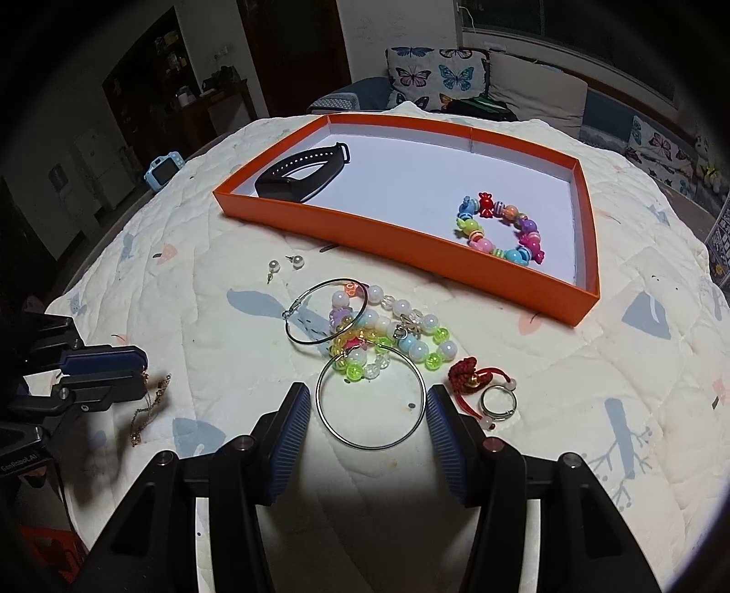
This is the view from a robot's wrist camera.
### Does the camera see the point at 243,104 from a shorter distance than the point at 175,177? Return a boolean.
False

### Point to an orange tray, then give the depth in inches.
402,237, 5.9 inches

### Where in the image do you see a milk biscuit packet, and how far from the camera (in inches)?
Milk biscuit packet not found

